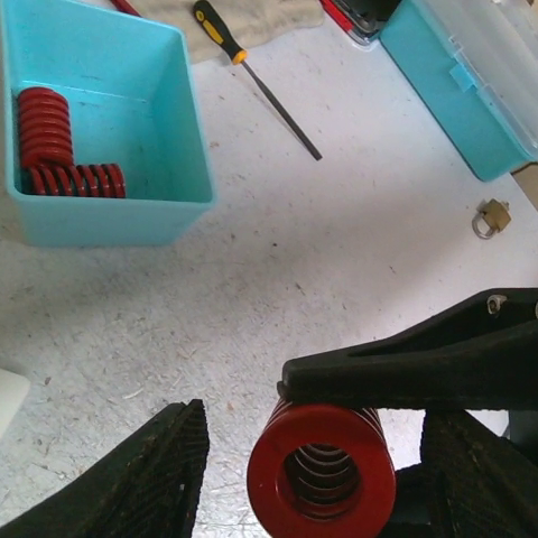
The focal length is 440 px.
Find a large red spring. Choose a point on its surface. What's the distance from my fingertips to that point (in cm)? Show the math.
Where the fingertips would meet: at (319, 428), depth ≈ 9.5 cm
Large red spring: at (321, 470), depth ≈ 9.4 cm
Ahead = object depth - fingertip depth = 9.4 - 9.5 = -0.1 cm
Right of the fingertips ≈ 0.0 cm
Down from the fingertips ≈ 0.9 cm
Distance = √(ahead² + right² + down²) = √((-0.1)² + 0.0² + 0.9²) = 0.9 cm
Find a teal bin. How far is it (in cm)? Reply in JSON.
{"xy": [490, 72], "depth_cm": 50.7}
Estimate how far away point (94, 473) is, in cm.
6.4
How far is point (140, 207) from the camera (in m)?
0.25
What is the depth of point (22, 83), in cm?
30.1
